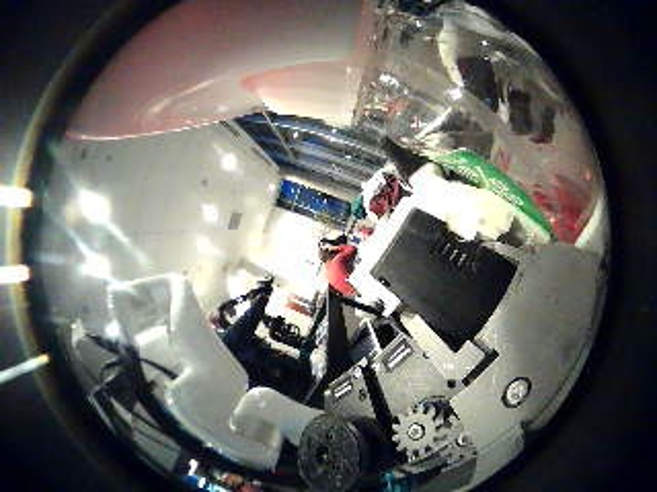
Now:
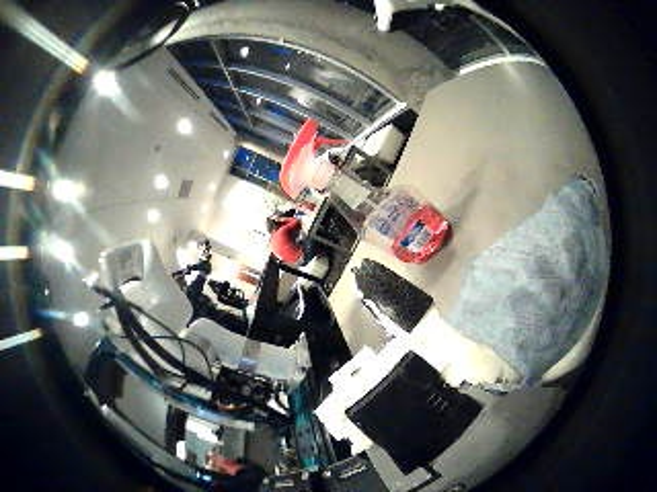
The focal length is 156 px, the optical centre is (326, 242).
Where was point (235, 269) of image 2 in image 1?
[284, 298]
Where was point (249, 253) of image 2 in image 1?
[298, 281]
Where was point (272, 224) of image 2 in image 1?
[324, 253]
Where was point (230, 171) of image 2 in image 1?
[276, 203]
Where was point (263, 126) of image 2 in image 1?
[305, 158]
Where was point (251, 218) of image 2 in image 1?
[301, 248]
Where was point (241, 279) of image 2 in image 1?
[290, 308]
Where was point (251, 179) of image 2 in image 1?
[297, 210]
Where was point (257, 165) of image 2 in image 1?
[303, 196]
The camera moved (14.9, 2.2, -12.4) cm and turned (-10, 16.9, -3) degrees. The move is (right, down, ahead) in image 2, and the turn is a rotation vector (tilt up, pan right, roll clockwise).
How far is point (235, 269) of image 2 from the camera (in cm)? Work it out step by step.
Match in image 1: (284, 298)
Lens distortion: too large to triangulate
Depth by eye ≈ 550.6 cm
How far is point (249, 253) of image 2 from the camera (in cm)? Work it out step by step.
Match in image 1: (298, 281)
Lens distortion: small
With the camera's turn undone = (298, 281) rotated by (10, -16.9, 3) degrees = (246, 252)
Shift in x = 246 - 249 = -3 px, too small to triangulate
Depth by eye ≈ 584.6 cm
